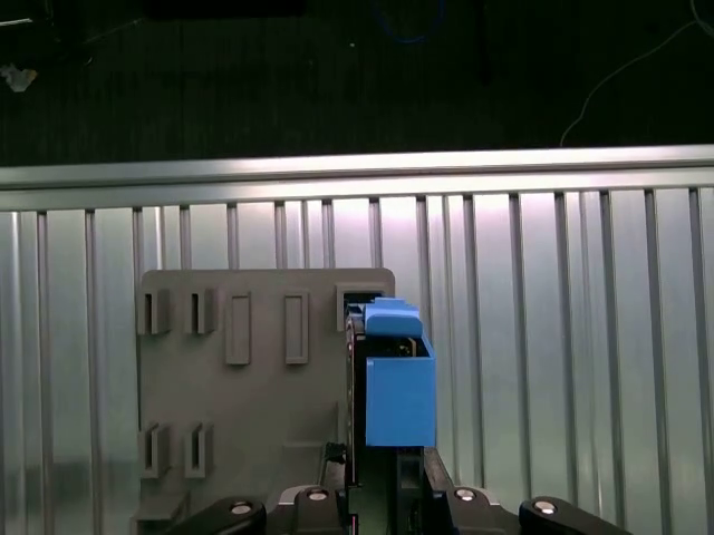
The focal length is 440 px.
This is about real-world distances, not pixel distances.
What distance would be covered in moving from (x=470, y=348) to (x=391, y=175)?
6.28 inches

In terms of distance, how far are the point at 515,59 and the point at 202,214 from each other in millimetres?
1132

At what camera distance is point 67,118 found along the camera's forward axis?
3.805 feet

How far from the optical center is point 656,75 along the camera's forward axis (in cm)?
120.4

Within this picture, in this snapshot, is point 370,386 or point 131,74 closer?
point 370,386

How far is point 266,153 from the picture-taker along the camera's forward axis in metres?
1.168

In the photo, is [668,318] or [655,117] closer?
[668,318]

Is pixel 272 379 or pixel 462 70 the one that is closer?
pixel 272 379

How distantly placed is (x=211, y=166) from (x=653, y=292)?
15.35 inches

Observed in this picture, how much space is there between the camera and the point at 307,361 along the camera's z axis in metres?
0.350

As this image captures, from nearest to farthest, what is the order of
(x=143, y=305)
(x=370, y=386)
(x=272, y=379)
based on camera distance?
1. (x=370, y=386)
2. (x=143, y=305)
3. (x=272, y=379)

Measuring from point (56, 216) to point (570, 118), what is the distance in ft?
4.035

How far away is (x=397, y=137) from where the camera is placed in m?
1.174

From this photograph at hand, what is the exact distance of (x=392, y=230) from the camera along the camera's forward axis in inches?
14.55

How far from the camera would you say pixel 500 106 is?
118.5 centimetres

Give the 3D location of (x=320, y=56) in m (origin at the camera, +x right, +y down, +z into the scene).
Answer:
(-0.099, -0.581, 1.174)

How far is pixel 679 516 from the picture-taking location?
375mm

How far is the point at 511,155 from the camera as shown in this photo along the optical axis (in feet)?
1.221

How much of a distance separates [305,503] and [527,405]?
314 mm

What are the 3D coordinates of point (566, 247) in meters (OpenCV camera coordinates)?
(0.178, -0.021, 0.375)

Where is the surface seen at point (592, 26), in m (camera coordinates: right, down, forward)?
(0.650, -0.683, 1.204)

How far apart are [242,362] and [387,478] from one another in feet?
0.795

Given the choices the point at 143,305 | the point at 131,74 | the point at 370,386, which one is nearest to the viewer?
the point at 370,386
